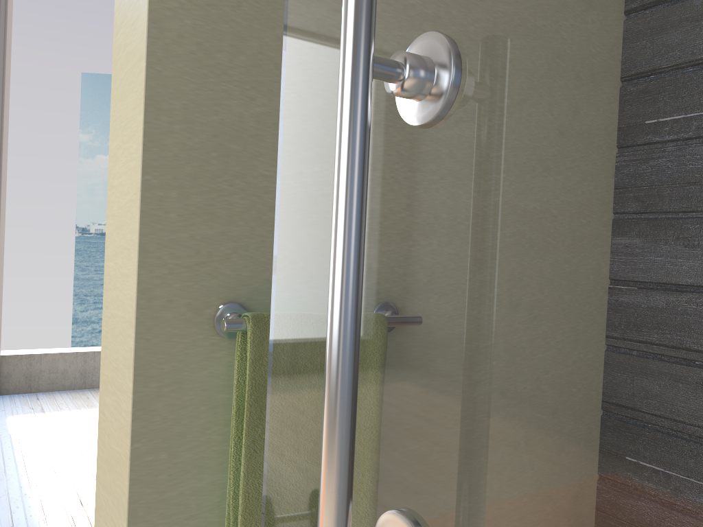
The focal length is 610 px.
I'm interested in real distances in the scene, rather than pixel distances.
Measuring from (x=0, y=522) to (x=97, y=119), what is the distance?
33797mm

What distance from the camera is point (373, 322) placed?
339 millimetres

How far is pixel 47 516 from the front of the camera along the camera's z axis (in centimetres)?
227

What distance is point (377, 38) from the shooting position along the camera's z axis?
0.34m

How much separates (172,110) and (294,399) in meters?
0.44

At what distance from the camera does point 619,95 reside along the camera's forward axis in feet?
0.70

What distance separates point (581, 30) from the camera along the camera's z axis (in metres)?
0.23

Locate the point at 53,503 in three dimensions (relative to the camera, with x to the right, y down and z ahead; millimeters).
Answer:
(-1166, 940, 2385)

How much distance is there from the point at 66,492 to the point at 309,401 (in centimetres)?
253

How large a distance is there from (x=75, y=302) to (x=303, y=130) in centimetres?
3555

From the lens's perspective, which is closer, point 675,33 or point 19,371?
point 675,33

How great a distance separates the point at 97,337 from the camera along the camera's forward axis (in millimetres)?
32754

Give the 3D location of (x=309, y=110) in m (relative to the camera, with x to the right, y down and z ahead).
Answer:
(-0.03, -0.10, 0.41)

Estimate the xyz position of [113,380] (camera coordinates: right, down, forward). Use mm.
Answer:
(-310, 152, 793)

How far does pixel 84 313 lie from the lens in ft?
107

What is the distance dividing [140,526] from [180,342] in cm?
22

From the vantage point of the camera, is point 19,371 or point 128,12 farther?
point 19,371

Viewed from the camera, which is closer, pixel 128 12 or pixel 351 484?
pixel 351 484

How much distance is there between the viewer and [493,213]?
0.26 m

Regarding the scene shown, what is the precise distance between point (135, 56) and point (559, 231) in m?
0.66

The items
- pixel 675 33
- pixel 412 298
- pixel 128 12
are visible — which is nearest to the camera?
pixel 675 33

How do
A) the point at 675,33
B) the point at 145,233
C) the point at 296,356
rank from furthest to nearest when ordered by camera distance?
the point at 145,233, the point at 296,356, the point at 675,33

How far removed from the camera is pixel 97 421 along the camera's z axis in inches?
137
